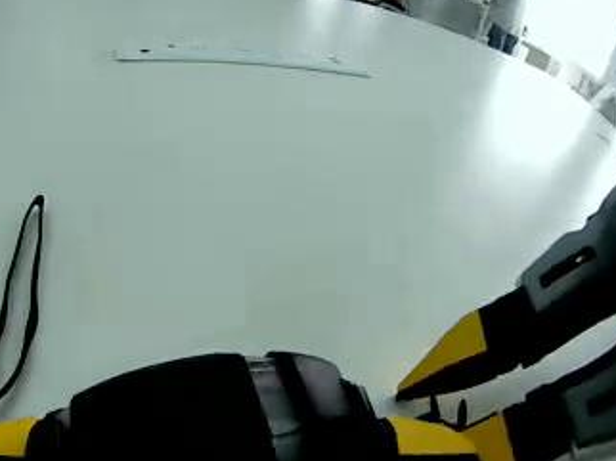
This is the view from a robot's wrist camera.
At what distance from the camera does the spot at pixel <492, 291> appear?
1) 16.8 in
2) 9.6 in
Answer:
2
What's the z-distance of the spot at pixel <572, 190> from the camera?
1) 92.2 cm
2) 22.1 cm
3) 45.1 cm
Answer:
3
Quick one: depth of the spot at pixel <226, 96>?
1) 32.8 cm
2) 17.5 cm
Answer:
1
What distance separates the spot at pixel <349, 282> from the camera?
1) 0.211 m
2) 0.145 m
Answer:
1
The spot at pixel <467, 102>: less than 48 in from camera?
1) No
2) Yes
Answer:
2
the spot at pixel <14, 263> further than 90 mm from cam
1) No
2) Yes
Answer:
2
